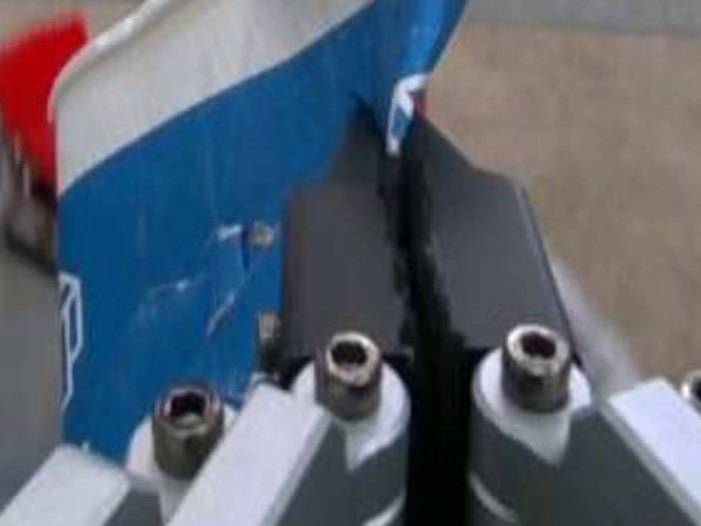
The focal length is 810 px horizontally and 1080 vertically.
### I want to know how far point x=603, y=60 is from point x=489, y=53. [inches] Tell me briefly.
The distance of point x=603, y=60 from point x=489, y=53 is about 6.1 inches.

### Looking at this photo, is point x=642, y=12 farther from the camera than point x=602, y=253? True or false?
true

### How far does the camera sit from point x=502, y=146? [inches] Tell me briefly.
The picture puts point x=502, y=146 at a depth of 34.9 inches.

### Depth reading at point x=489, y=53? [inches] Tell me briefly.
The z-distance from the camera to point x=489, y=53 is 39.7 inches.

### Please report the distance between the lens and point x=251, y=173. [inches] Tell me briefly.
In camera coordinates, point x=251, y=173 has a depth of 5.7 inches.

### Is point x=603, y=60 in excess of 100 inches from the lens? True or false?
false

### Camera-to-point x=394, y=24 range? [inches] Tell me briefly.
From the lens, point x=394, y=24 is about 5.1 inches away.

